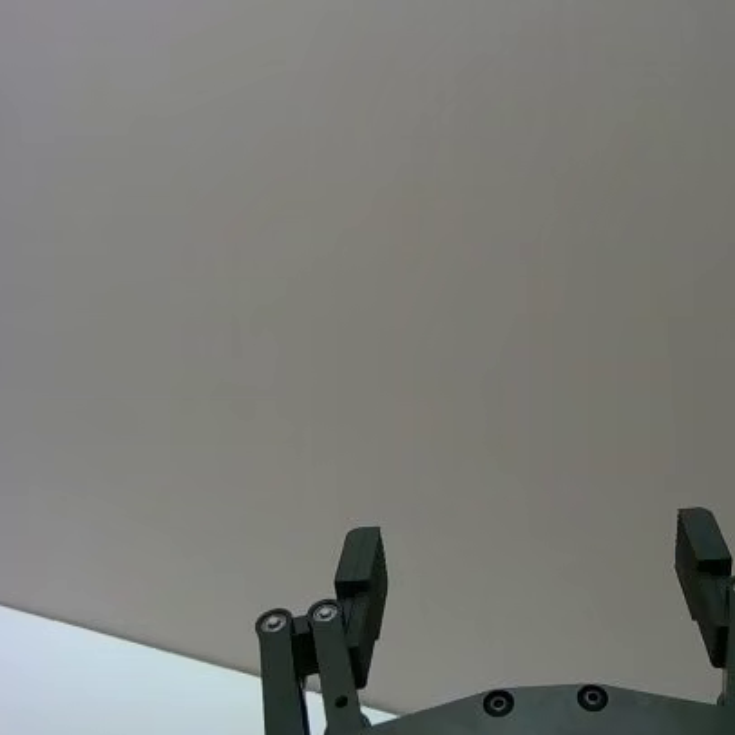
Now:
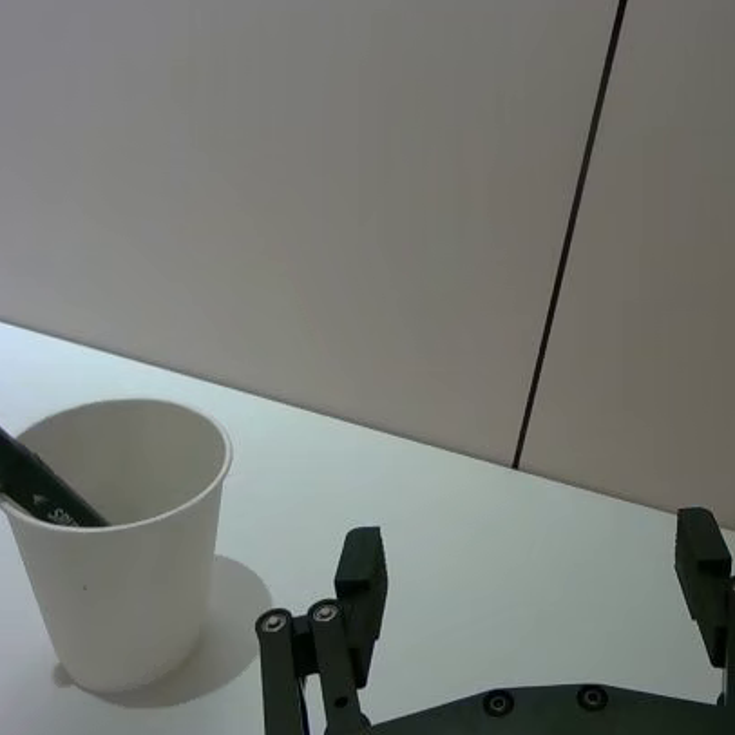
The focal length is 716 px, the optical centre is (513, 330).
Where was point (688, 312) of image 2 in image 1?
out of view
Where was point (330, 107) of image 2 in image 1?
[619, 361]
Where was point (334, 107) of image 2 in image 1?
[624, 360]
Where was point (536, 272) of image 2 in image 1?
out of view
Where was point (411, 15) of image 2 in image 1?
[732, 234]
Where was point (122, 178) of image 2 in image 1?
[341, 470]
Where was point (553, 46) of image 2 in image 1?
out of view
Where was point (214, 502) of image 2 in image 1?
out of view
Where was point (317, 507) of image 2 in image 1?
out of view
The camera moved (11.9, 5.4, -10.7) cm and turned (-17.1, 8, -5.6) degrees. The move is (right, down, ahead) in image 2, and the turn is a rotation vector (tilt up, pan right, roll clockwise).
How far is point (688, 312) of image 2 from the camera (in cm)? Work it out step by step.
In image 1: out of view, so can't triangulate
Depth ≈ 44.5 cm
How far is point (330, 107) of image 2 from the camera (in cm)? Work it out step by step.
In image 1: (619, 361)
Lens distortion: small
With the camera's turn undone = (619, 361) rotated by (17.1, -8, 5.6) degrees = (526, 150)
Shift in x = 526 - 330 = 196 px
Pixels from centre = 526 - 513 = 13 px
Depth = (focal length · move right - pixels from centre · move ahead) / shift = (716 · 11.9 - 13 · (-10.7)) / 196 = (8520.4 - (-139.1)) / 196 = 8659.5 / 196 = 44.2 cm
